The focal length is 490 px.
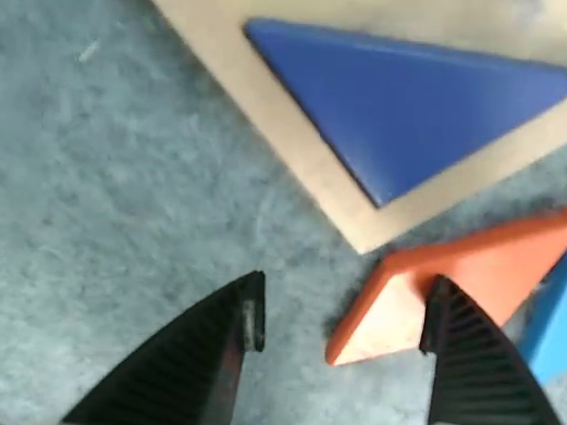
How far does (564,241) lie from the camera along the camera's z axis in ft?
0.366

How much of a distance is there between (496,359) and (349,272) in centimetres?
4.6

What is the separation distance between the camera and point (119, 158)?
0.118 meters

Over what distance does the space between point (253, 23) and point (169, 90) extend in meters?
0.027

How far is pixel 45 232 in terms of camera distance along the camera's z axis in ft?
0.426

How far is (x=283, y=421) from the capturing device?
0.159 meters

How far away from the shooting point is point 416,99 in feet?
0.317

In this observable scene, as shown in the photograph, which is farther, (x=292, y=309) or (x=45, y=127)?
(x=292, y=309)

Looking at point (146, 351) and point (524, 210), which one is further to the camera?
point (524, 210)

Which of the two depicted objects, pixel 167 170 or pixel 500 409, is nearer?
pixel 500 409

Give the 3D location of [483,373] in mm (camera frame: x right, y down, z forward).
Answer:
(36, 29, 89)

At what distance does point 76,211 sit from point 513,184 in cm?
10.7

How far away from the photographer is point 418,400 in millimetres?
151

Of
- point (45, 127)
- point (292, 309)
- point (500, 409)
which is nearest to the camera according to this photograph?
point (500, 409)

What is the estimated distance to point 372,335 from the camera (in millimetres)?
130

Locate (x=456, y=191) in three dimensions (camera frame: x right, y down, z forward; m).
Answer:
(0.038, -0.005, 0.106)

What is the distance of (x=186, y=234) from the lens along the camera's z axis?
127 mm

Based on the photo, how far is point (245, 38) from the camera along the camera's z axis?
0.094 m

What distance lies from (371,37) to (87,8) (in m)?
0.058

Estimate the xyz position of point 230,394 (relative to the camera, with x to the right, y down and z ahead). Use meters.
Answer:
(-0.011, 0.037, 0.103)

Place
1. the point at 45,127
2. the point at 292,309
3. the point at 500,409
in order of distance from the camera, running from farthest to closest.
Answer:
the point at 292,309, the point at 45,127, the point at 500,409

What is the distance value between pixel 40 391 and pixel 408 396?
115mm

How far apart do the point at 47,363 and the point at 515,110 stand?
0.147 metres
